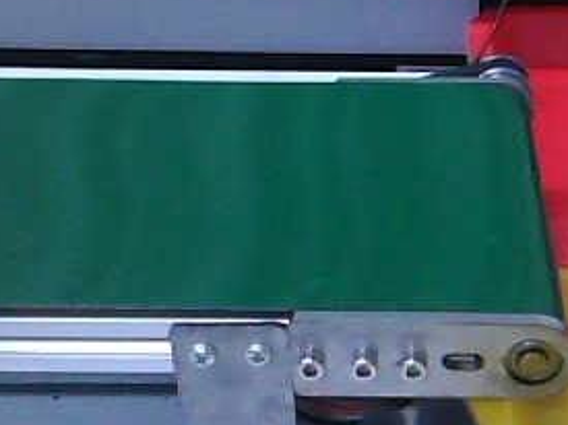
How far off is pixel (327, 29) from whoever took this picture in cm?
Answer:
Looks like 58.5 cm.
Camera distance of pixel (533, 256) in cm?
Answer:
I'd say 30.1 cm.
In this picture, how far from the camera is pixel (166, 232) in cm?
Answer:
Depth: 32.7 cm.
